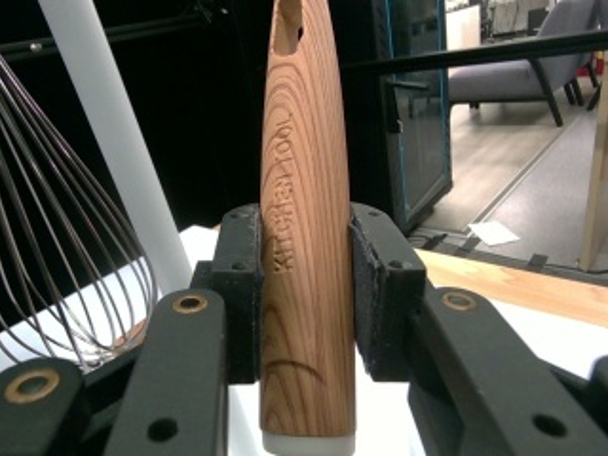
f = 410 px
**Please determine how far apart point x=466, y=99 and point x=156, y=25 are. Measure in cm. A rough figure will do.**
about 244 cm

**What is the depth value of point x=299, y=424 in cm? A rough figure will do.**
about 9 cm

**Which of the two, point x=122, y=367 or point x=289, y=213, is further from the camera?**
point x=289, y=213

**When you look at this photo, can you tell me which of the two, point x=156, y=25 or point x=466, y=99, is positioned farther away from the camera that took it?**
point x=466, y=99

